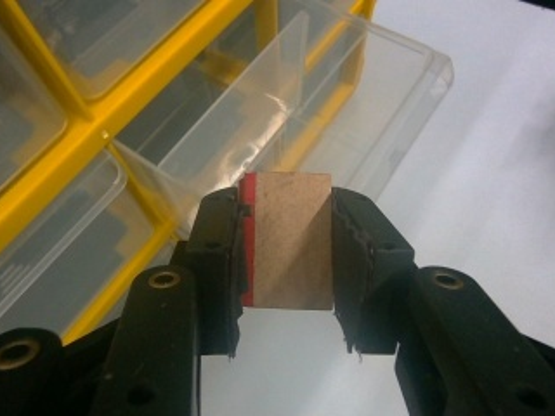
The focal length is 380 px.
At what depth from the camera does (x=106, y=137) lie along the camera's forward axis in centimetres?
14.2

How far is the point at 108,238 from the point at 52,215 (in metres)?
0.05

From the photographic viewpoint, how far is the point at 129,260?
20.9cm

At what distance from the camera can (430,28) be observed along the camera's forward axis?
0.46 m

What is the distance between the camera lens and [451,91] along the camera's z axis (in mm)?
414

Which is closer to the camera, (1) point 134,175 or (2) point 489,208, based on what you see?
(1) point 134,175

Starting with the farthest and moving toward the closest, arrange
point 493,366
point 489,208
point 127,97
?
point 489,208 → point 127,97 → point 493,366

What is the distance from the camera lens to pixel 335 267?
0.09 metres

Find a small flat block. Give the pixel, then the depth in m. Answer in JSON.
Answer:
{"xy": [288, 240], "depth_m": 0.092}

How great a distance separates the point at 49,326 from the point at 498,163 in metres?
0.39

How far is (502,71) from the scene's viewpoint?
1.391 ft

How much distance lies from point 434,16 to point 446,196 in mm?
242

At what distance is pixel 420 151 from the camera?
1.258ft

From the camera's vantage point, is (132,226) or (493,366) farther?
(132,226)

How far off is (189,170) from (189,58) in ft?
0.17

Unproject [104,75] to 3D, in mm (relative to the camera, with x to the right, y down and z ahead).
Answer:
(-65, -50, 136)

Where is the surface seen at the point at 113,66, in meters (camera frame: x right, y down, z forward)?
(-0.062, -0.053, 0.137)

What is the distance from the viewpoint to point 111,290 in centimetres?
20.4

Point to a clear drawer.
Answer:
(332, 96)
